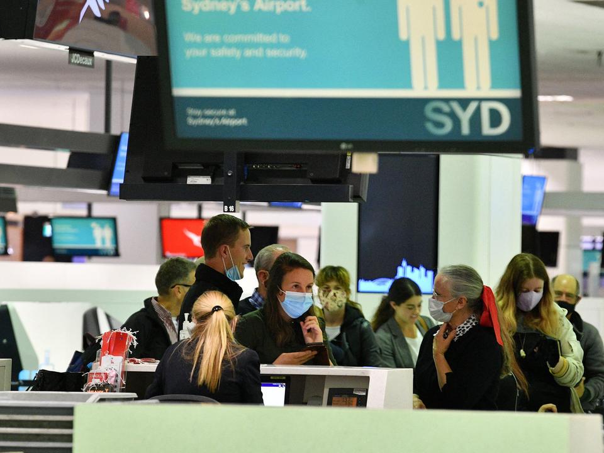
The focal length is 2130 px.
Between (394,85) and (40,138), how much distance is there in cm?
1194

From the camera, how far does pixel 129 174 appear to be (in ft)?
32.7

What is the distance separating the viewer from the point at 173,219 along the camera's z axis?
111 feet

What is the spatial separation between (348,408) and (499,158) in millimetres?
13177

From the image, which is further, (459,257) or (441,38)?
(459,257)

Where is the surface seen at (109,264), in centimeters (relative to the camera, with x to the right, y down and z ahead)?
(-236, 46, 2599)

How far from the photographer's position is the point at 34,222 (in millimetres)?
37863

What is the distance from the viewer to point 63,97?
1127 inches

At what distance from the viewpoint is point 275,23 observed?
20.7 ft

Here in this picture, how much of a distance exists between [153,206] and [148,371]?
26.9 metres

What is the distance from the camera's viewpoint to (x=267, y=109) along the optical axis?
250 inches

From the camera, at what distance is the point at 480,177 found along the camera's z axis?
18.1m

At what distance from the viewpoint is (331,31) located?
6.29 m

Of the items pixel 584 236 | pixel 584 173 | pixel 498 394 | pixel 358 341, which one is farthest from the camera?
pixel 584 236

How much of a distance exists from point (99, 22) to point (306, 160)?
1.39 m

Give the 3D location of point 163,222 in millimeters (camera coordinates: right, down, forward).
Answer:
(-2241, -66, 34387)

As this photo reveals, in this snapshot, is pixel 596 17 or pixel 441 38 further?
pixel 596 17

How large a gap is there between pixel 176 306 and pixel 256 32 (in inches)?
202

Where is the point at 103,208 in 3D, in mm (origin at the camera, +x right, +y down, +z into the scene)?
(-3842, -347, 41184)

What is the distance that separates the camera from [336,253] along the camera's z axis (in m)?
18.4

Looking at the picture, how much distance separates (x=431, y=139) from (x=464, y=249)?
462 inches

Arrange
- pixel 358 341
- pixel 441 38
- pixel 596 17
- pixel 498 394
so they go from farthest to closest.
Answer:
1. pixel 596 17
2. pixel 358 341
3. pixel 498 394
4. pixel 441 38

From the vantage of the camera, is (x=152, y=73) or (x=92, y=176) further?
(x=92, y=176)
